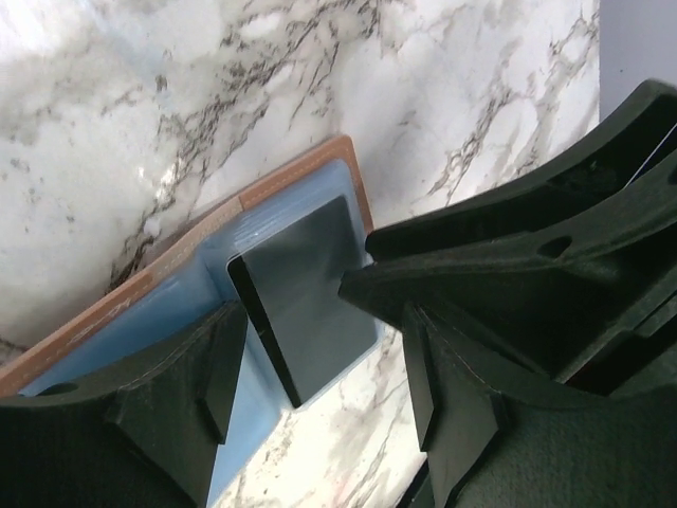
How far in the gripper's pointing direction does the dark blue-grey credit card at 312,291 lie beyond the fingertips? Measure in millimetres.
Close to 18 mm.
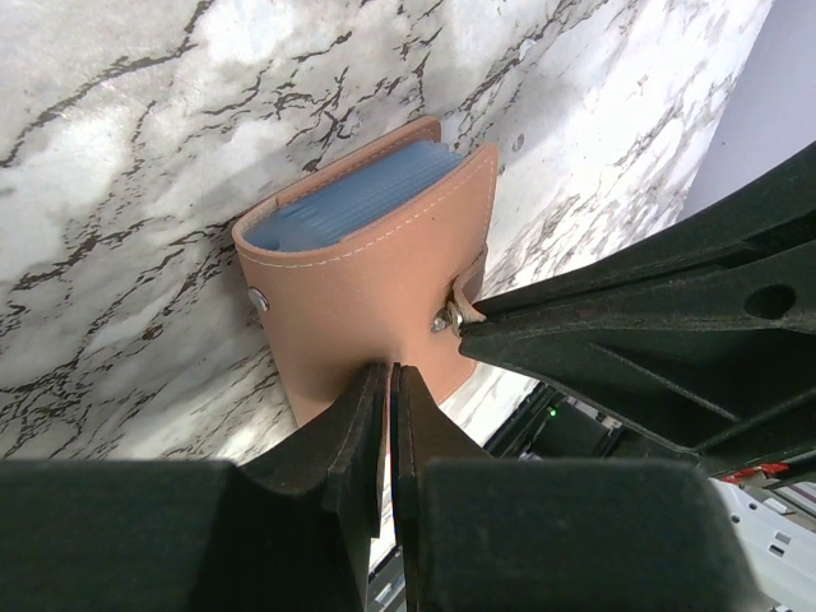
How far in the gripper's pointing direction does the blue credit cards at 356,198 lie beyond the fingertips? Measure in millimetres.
Close to 19 mm.
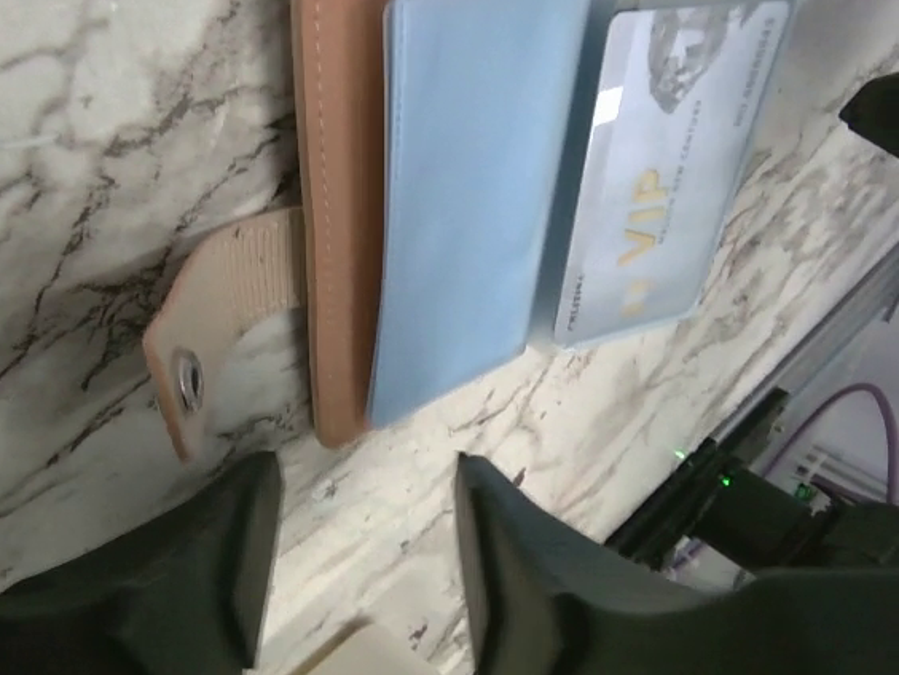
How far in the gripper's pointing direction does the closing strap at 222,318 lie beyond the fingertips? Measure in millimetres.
Close to 7 mm.
